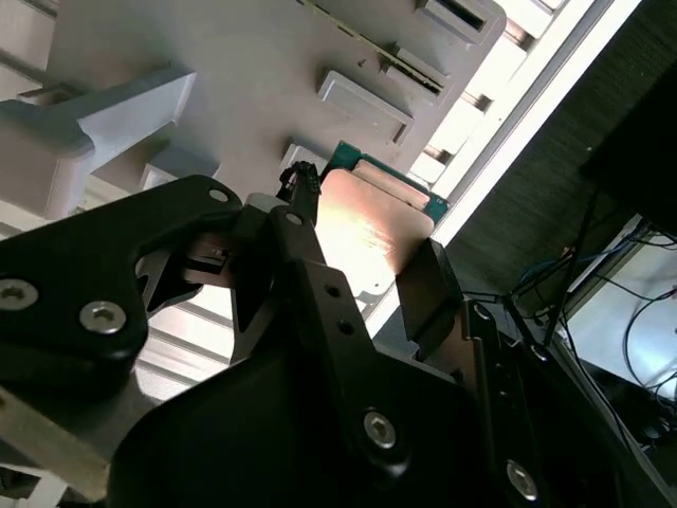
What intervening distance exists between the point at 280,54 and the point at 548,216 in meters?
1.164

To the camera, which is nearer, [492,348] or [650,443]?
[492,348]

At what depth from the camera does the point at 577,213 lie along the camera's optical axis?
1204mm

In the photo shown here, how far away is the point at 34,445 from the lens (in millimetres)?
62

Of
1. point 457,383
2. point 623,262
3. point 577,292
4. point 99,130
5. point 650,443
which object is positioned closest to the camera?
point 457,383

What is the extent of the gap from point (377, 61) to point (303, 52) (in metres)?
0.043

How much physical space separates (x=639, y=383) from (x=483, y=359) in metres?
1.669

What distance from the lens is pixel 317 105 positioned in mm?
250

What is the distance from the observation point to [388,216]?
0.152 m

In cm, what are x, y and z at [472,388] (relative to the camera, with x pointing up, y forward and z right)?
(-3.0, 8.9, 2.9)

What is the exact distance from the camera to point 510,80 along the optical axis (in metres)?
0.251

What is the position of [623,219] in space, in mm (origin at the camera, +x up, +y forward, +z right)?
(87, 1157, 799)

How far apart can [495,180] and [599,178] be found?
988 millimetres

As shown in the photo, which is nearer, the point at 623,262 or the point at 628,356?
the point at 623,262

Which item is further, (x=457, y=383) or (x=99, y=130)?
(x=99, y=130)

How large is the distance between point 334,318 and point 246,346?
3.0 centimetres

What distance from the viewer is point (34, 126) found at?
0.124 m

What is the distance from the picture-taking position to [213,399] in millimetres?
65

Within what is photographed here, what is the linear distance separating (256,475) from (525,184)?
4.066 feet

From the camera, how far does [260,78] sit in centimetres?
24.4

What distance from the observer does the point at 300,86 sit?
24.6 cm

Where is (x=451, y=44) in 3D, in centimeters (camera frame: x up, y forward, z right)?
(11.6, 23.4, 6.4)

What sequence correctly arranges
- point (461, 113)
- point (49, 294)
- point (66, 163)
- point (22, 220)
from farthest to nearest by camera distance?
1. point (22, 220)
2. point (461, 113)
3. point (66, 163)
4. point (49, 294)
